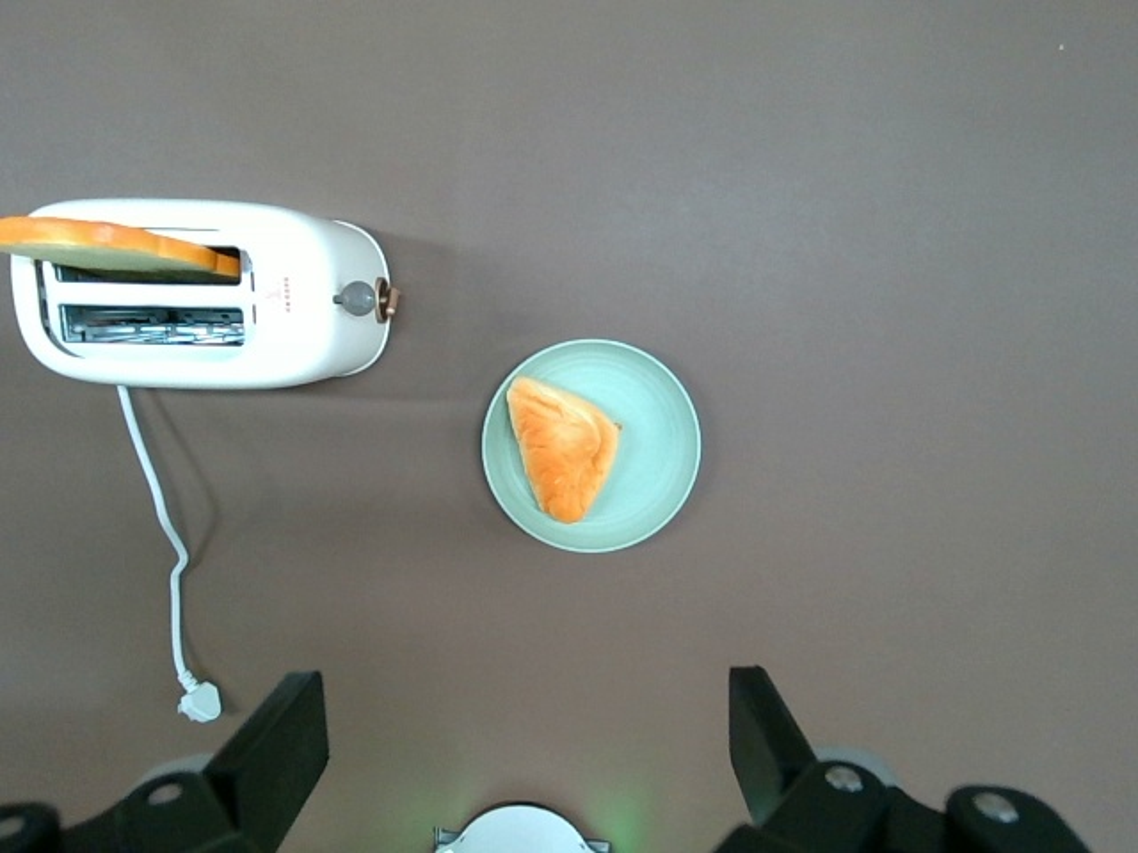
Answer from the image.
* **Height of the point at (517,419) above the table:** 3.6 cm
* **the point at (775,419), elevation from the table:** 0.0 cm
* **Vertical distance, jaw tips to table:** 49.1 cm
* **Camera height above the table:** 63.5 cm
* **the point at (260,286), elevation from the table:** 16.1 cm
